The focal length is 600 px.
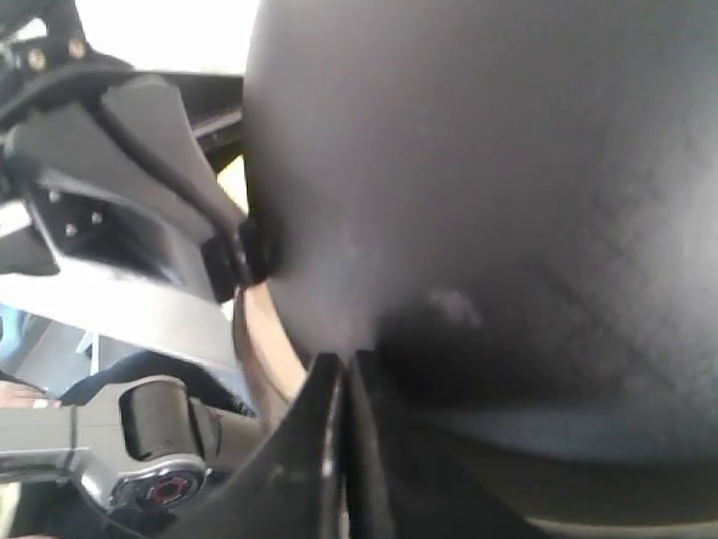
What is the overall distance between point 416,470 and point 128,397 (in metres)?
0.46

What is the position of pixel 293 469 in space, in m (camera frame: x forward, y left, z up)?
(0.078, 0.008, -0.025)

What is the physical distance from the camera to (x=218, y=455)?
496mm

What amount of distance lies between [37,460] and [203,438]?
120 millimetres

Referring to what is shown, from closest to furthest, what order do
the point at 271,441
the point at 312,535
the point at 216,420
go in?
the point at 312,535 → the point at 271,441 → the point at 216,420

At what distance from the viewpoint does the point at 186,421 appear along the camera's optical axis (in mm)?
500

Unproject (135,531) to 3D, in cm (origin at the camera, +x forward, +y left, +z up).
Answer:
(49.7, 18.0, -20.9)

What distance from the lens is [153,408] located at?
0.49 m

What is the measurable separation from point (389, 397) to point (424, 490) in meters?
0.03

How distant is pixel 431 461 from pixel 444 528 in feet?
0.05

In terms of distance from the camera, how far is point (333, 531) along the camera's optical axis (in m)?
0.07

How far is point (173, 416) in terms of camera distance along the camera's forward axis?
493 millimetres

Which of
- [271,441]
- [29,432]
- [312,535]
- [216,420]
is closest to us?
[312,535]

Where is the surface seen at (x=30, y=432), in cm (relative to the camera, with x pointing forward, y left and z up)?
(44.1, 23.6, -11.7)

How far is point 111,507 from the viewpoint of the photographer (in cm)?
46.1

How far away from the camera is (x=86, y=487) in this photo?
45.4cm

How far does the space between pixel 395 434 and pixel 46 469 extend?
0.45 m

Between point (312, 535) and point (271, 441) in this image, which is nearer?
point (312, 535)

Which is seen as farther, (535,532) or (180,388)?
(180,388)

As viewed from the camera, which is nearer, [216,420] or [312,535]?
[312,535]

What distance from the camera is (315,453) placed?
0.269 feet

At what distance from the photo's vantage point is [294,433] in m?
0.09
